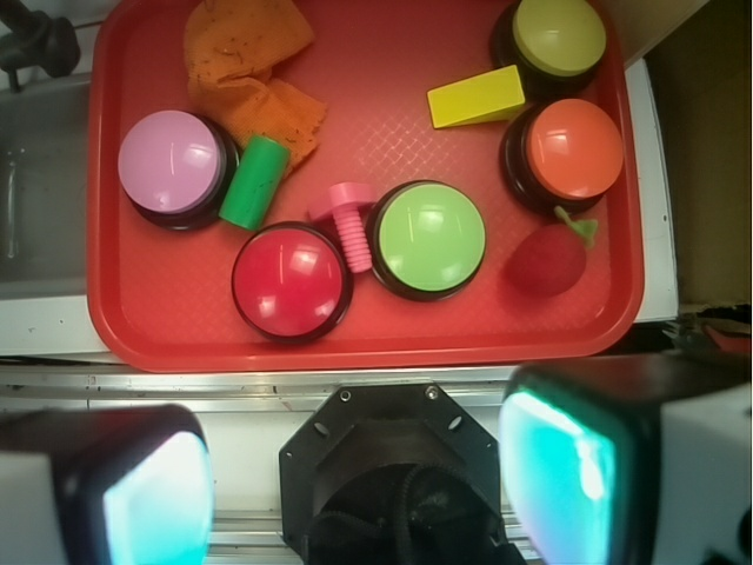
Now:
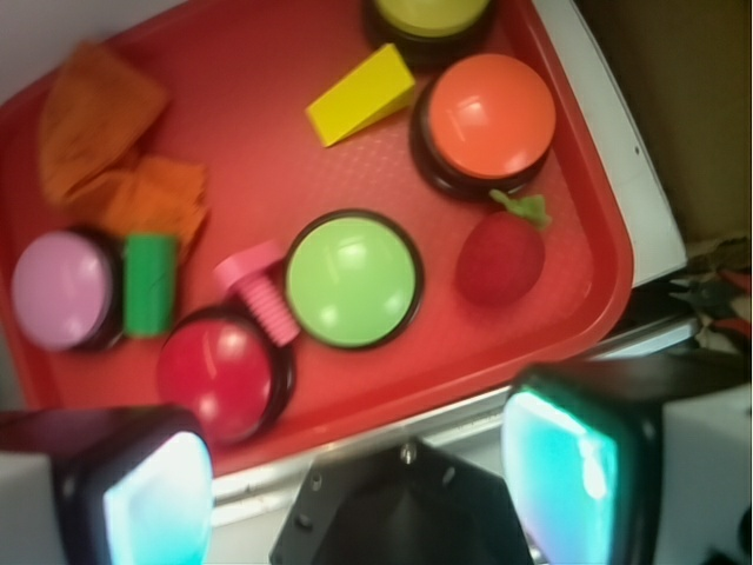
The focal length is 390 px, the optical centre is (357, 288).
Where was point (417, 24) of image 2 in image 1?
[542, 60]
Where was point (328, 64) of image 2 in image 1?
[456, 64]
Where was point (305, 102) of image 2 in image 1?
[428, 86]
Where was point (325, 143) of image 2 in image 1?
[434, 124]
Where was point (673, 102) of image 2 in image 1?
[704, 189]
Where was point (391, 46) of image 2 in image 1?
[514, 67]
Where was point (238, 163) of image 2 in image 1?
[357, 114]
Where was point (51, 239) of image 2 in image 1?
[177, 115]
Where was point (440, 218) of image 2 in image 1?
[506, 216]
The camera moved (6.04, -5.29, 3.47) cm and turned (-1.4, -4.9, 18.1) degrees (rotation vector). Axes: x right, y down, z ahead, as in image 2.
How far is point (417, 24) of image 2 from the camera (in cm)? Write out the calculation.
Same point in image 1: (542, 60)
Lens distortion: too large to triangulate
Depth ≈ 21.1 cm
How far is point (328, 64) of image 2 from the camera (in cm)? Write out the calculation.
Same point in image 1: (456, 64)
Lens distortion: small
Without the rotation = (456, 64) rotated by (1.4, 4.9, -18.1) degrees = (414, 21)
Parallax in x = 414 - 328 = 86 px
Pixels from centre = 414 - 357 = 57 px
Depth = (focal length × move right - pixels from centre × move ahead) / parallax = (390 × 6.04 - 57 × 3.47) / 86 = (2355.6 - 197.79) / 86 = 2157.81 / 86 = 25.1 cm
